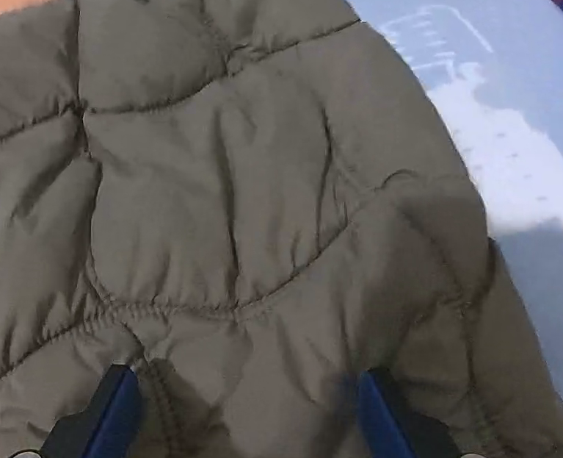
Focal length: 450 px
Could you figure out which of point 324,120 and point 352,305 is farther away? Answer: point 324,120
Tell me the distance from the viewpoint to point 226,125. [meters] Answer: 0.164m
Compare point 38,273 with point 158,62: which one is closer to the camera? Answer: point 38,273
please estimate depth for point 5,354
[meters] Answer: 0.112m
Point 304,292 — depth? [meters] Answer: 0.130m
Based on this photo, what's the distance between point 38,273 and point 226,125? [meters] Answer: 0.085m
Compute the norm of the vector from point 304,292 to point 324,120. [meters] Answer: 0.068m
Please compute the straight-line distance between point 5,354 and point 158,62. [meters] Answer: 0.132m
